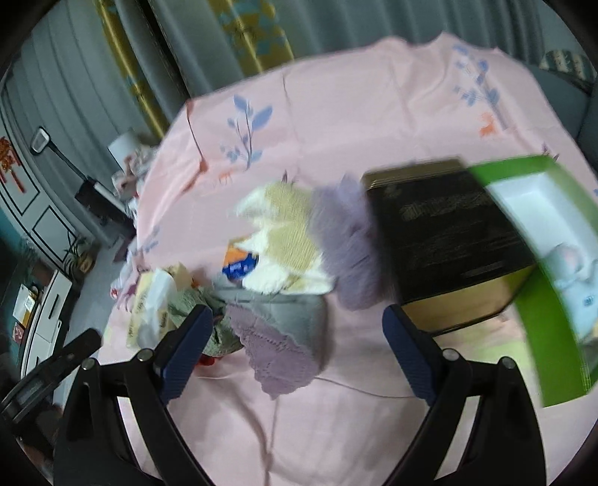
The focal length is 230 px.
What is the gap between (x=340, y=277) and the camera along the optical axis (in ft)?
0.601

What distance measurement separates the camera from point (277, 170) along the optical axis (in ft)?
1.453

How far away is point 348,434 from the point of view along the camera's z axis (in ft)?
0.465

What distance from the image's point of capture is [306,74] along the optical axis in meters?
0.414

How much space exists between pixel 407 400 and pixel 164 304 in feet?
0.780

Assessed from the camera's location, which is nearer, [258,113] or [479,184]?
[479,184]

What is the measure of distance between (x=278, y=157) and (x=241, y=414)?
47.3cm

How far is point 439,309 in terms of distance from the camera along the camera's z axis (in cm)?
13.1

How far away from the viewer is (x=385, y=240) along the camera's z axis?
15.7 cm

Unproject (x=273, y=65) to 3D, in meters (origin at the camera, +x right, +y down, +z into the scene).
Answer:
(-0.108, -0.701, 0.693)

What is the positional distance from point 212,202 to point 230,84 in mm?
697

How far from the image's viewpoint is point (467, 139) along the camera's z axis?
33.0cm

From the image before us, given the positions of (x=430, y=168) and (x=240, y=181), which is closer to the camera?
(x=430, y=168)

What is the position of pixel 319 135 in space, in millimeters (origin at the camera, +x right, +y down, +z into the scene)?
(41, -235, 452)

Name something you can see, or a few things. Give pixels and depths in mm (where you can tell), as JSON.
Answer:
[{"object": "black-and-gold box", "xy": [449, 243], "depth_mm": 132}, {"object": "grey garment", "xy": [299, 314], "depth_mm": 207}, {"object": "open green box", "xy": [542, 299]}, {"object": "mauve lace cloth", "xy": [280, 355]}, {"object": "pale blue plush toy", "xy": [568, 269]}]

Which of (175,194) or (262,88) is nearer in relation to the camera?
(262,88)

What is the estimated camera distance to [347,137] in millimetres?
436

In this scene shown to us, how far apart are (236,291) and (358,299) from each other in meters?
0.134
